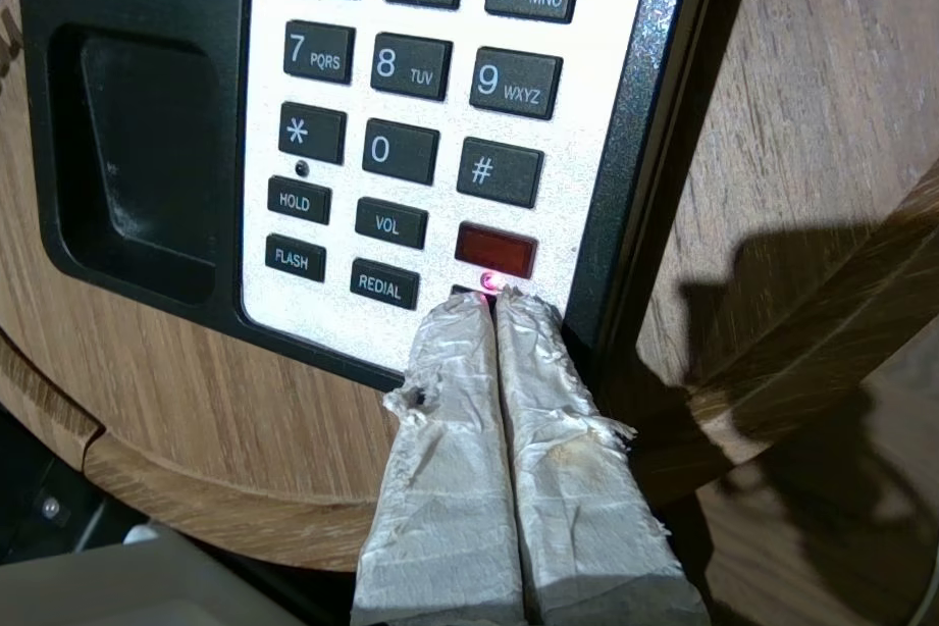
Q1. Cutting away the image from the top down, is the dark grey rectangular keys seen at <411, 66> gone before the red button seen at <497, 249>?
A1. yes

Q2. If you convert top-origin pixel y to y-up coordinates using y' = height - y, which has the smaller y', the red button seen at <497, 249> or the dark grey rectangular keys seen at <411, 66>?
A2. the red button

